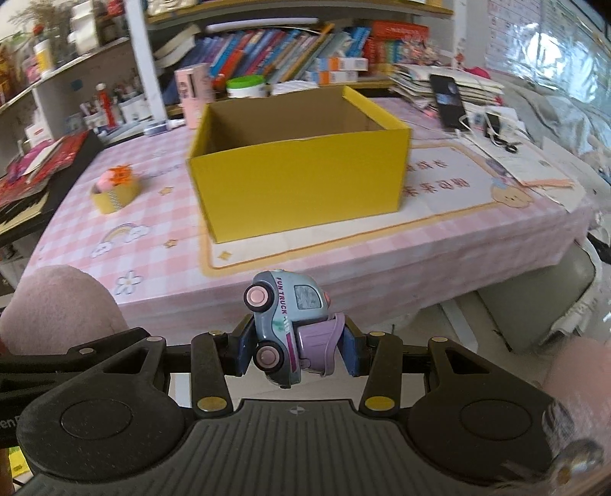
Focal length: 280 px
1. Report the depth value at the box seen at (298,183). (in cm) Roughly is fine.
31 cm.
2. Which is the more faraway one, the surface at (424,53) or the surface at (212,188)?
The surface at (424,53).
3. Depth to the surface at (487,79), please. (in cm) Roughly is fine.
58 cm.
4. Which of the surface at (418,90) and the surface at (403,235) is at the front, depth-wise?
The surface at (403,235).
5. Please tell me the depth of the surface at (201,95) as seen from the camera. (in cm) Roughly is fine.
60 cm.
